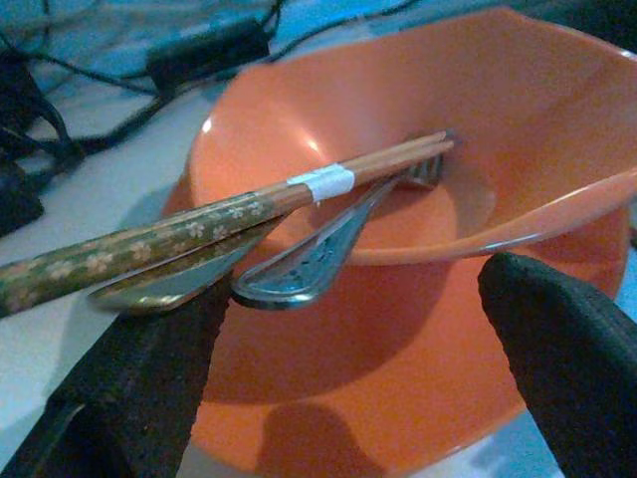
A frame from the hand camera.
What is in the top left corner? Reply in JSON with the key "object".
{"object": "black cables"}

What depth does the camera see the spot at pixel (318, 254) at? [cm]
9.4

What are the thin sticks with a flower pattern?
Chopsticks

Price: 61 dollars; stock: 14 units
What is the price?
61 dollars

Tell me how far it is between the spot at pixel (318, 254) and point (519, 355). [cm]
4.8

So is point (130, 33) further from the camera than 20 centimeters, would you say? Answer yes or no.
yes

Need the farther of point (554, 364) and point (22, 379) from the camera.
point (22, 379)

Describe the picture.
A close-up shows an orange bowl on an orange plate, with patterned chopsticks and metal cutlery resting in the bowl and dark cables behind.

